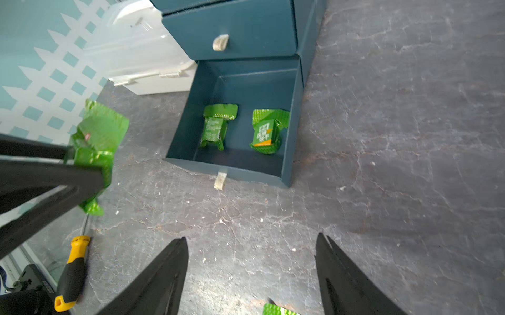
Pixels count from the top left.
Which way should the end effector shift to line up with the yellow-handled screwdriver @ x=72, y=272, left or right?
Left
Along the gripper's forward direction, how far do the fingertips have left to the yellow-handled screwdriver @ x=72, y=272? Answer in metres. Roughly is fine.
0.13 metres
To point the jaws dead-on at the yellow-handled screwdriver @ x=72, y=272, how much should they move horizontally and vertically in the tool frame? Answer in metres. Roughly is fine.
Left 0.31 metres, then down 0.23 metres
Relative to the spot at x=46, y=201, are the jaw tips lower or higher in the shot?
Lower
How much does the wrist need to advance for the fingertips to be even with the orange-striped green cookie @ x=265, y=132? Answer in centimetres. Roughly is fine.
19 centimetres
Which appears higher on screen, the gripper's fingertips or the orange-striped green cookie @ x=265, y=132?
The orange-striped green cookie @ x=265, y=132
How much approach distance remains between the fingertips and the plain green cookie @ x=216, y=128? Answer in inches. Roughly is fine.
9 inches
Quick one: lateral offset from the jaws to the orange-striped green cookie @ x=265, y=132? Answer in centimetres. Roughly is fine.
Right 2 centimetres
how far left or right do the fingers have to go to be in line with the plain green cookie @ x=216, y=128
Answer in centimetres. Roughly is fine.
Left 6 centimetres
